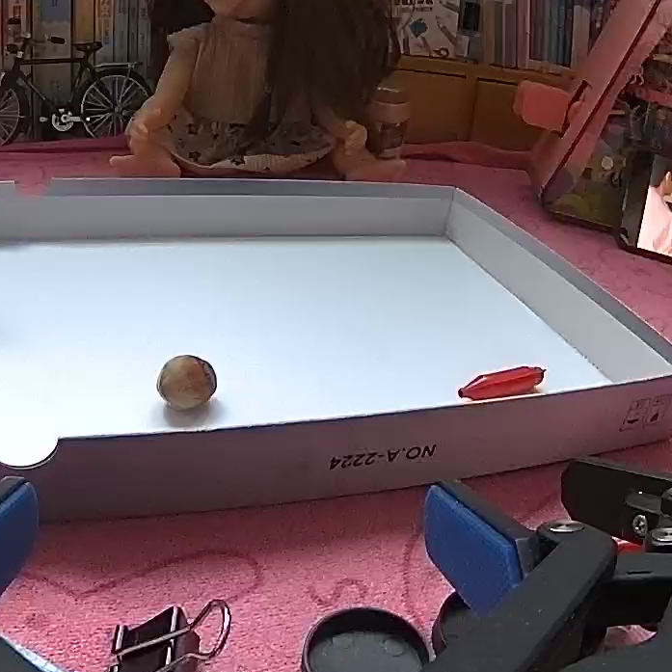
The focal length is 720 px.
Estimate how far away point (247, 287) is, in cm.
35.8
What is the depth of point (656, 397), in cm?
24.8
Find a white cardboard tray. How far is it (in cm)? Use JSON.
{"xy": [577, 306], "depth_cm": 33.2}
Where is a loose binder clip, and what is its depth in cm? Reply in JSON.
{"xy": [167, 642], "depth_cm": 15.8}
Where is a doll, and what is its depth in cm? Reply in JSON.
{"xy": [260, 63], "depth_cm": 51.3}
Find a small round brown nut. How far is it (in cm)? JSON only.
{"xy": [187, 379], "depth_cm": 25.2}
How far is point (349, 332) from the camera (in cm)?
32.6
